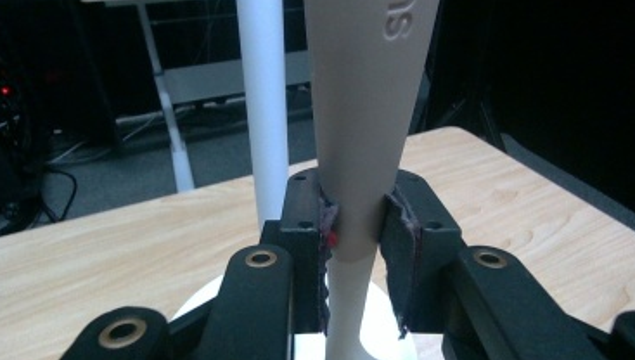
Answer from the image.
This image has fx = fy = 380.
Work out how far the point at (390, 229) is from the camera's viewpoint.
92 mm
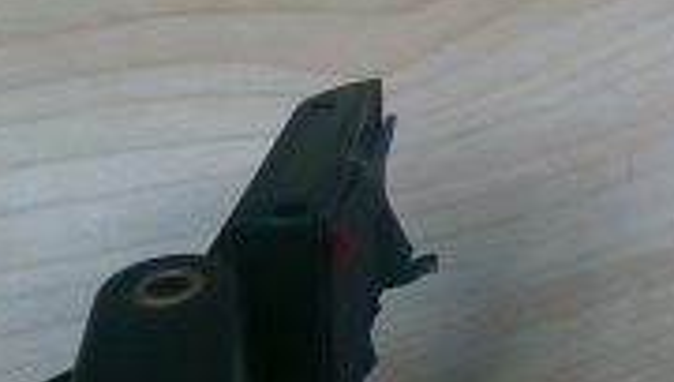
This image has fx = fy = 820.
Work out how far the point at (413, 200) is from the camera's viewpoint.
143 mm
